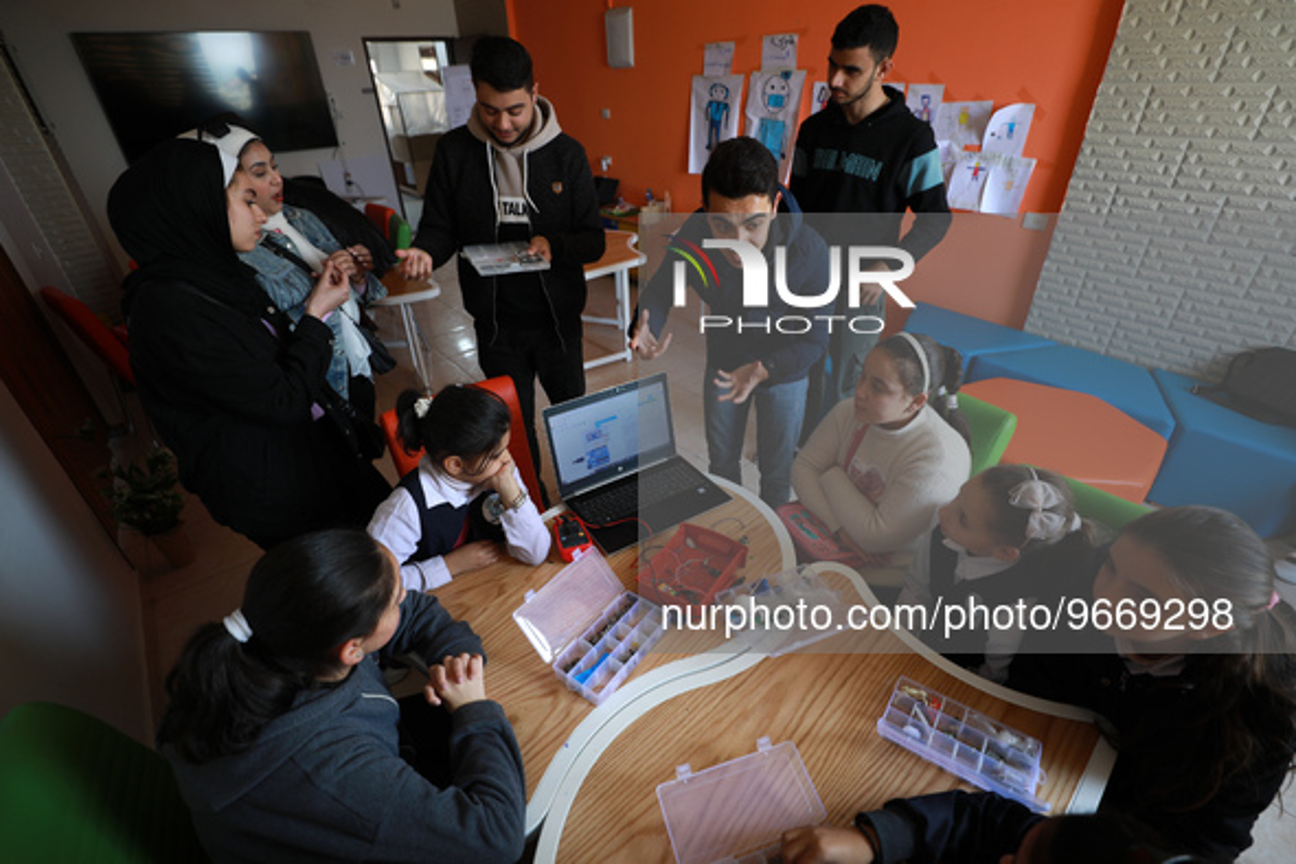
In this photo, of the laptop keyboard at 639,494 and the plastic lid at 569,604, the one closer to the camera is the plastic lid.
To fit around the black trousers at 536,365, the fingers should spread 0.3 m.
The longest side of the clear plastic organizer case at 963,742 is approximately 0.3 m.
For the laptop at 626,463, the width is 0.4 m.
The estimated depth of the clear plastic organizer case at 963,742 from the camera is 1.1 m.
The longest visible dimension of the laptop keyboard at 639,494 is 0.3 m.
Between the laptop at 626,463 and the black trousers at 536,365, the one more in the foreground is the laptop.
